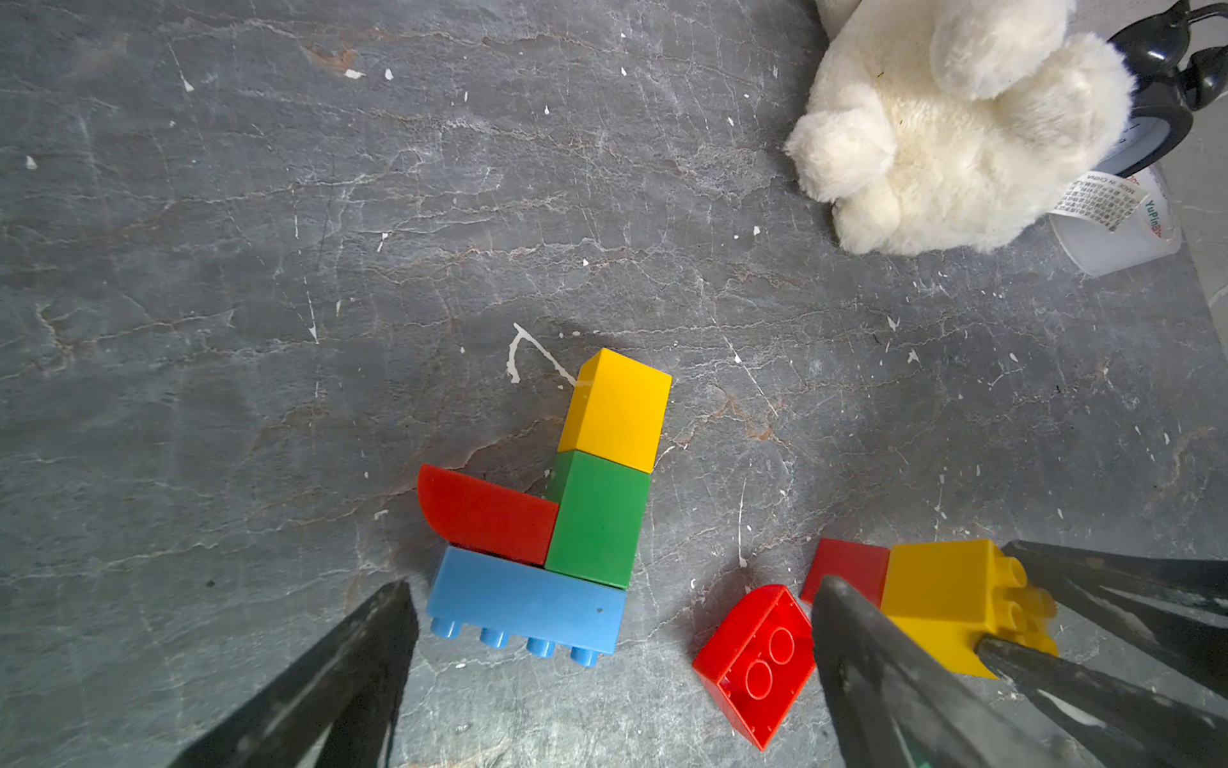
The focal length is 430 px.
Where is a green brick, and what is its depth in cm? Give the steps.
Position in the image: (598, 491)
Edge pixels: (559, 510), (640, 528)
Apparent span = sqrt((640 - 559)^2 + (528 - 510)^2) = 83 px
Actual span ≈ 3.1 cm
Distance from the camera = focal length * actual span / apparent span = 430 * 3.1 / 83 = 16.1 cm
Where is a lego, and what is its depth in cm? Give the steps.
Position in the image: (752, 665)
Edge pixels: (723, 712), (801, 610)
Apparent span = sqrt((801 - 723)^2 + (712 - 610)^2) = 128 px
Actual span ≈ 5.0 cm
Distance from the camera = focal length * actual span / apparent span = 430 * 5.0 / 128 = 16.8 cm
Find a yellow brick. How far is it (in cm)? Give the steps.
Position in the image: (616, 414)
Edge pixels: (605, 459), (629, 358)
Apparent span = sqrt((629 - 605)^2 + (459 - 358)^2) = 104 px
Actual span ≈ 3.8 cm
Distance from the camera = focal length * actual span / apparent span = 430 * 3.8 / 104 = 15.7 cm
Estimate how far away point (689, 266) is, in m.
0.231
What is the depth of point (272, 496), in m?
0.148
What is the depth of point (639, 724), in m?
0.174
